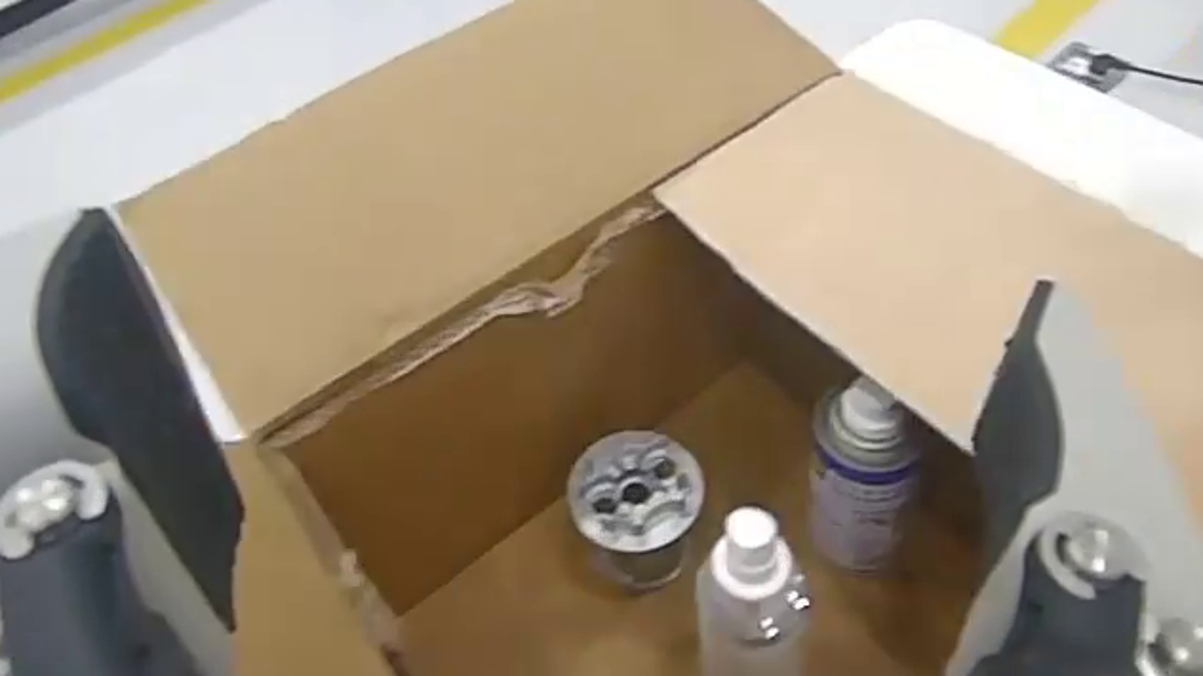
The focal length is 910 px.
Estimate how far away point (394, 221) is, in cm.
36.9
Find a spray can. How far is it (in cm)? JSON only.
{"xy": [861, 490], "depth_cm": 35.5}
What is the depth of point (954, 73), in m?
0.657
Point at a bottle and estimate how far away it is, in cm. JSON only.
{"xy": [750, 589], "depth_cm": 30.8}
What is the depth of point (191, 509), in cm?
10.5
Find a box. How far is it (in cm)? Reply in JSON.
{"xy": [615, 204], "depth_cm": 38.0}
